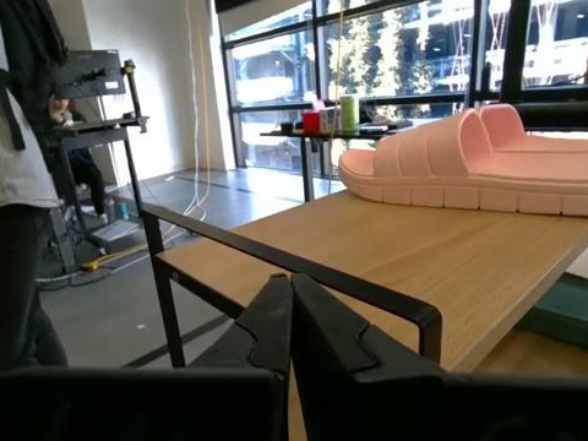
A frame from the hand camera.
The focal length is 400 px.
Question: remaining end effector advance to the sage green rubber slide at [586, 314]?
Answer: 21.2 cm.

Question: the 3d offset from hand to the pink slide at [455, 164] in hand frame
Answer: Right by 13.1 cm, then up by 0.0 cm, then forward by 17.8 cm.

Question: in gripper-cam coordinates, is the sage green rubber slide at [586, 314] an up move or a down move?
Answer: Down.

Question: Does the end effector need a leftward or rightward shift to align with the sage green rubber slide at [586, 314]?
Answer: Right.

